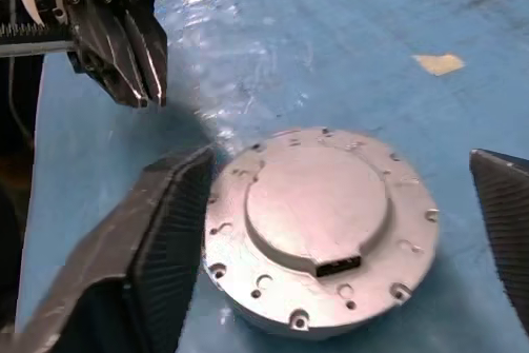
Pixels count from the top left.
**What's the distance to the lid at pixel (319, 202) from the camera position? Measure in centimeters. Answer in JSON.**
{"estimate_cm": 16.0}

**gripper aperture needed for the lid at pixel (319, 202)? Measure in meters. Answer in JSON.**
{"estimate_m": 0.091}

